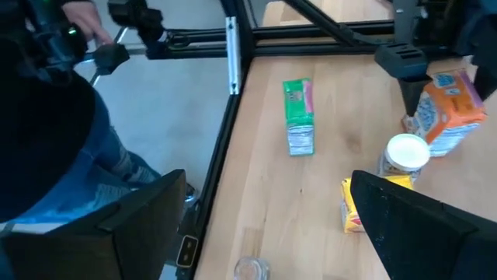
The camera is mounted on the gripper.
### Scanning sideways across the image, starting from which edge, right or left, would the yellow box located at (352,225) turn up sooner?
right

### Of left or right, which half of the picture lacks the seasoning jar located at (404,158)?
left

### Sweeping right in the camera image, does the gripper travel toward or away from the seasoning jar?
toward

